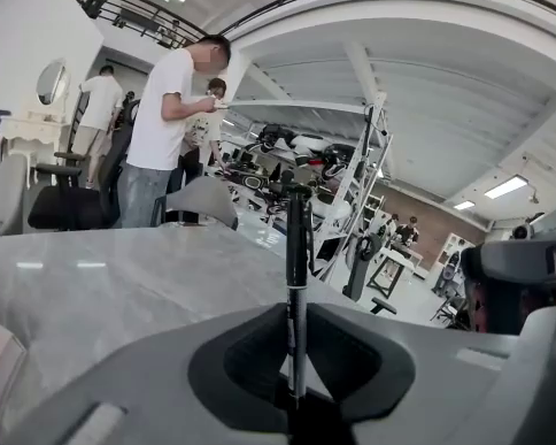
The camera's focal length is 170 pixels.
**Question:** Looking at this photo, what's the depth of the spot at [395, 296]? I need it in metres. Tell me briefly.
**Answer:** Its depth is about 2.88 m.

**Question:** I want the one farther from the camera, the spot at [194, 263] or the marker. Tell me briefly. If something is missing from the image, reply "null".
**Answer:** The spot at [194, 263] is farther.

